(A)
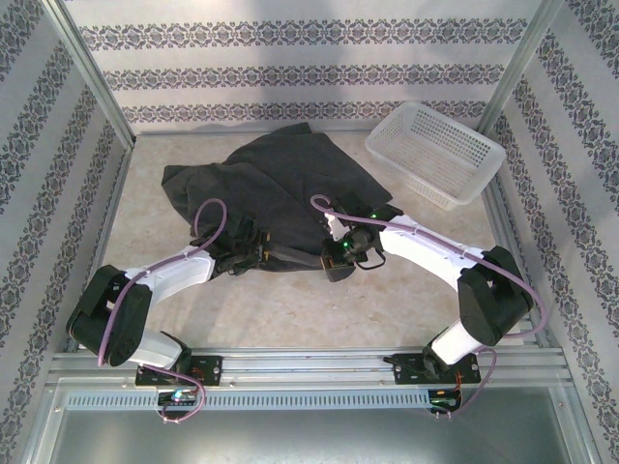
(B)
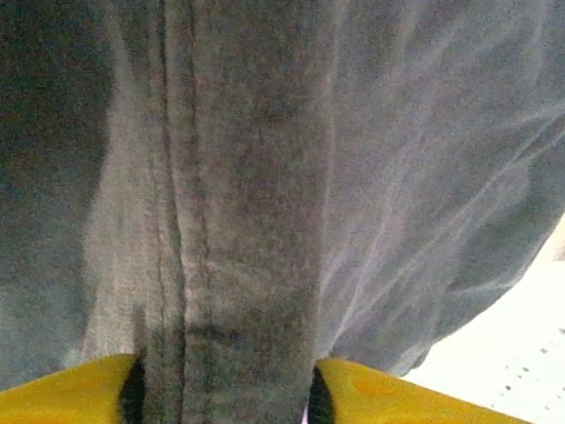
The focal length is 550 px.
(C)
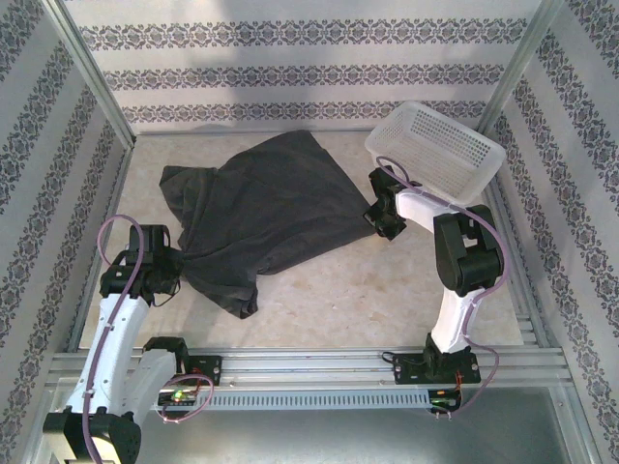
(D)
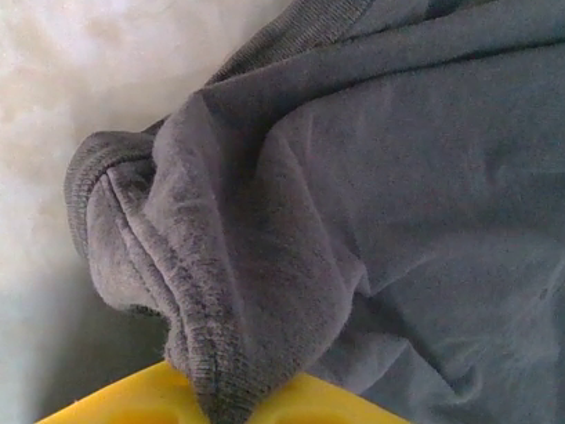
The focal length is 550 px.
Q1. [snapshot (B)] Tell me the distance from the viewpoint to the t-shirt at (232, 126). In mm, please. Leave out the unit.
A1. 72

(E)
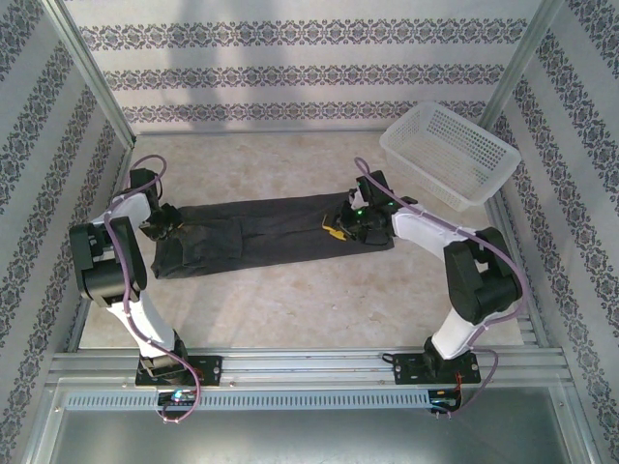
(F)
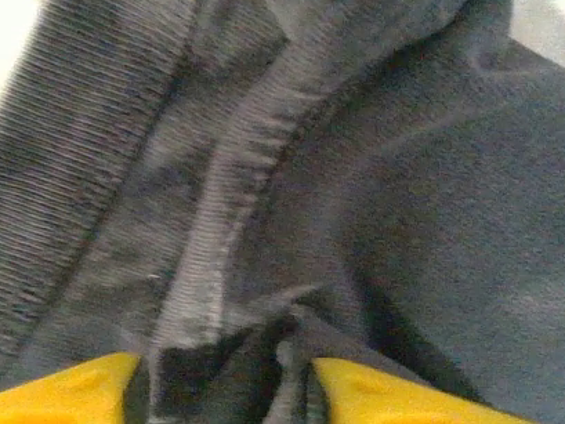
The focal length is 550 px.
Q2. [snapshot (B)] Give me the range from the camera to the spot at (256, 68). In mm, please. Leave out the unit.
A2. 71

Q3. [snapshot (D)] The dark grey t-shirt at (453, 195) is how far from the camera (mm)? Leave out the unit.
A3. 288

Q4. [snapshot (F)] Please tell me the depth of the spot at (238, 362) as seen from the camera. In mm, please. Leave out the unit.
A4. 94

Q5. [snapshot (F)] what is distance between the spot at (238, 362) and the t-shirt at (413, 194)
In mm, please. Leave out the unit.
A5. 43

